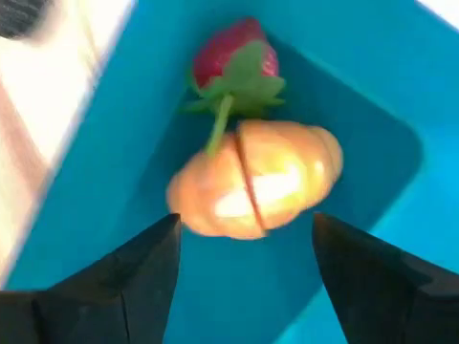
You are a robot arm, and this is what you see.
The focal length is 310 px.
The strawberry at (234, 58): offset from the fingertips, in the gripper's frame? left by 0.6 cm, then up by 5.5 cm, then forward by 0.9 cm
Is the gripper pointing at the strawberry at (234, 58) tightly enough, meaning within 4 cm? no
